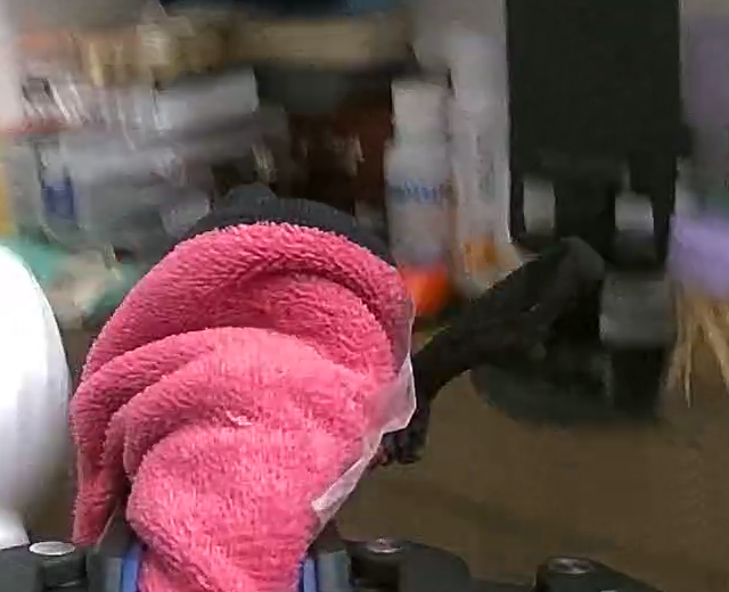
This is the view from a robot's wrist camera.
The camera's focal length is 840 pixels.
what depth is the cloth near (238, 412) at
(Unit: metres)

About 0.119 metres.

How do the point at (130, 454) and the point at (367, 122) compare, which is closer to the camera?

The point at (130, 454).

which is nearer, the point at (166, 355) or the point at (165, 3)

The point at (166, 355).

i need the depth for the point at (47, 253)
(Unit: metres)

About 0.462 metres.

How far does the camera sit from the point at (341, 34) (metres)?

About 0.454 metres.

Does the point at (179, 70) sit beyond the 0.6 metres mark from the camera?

No.

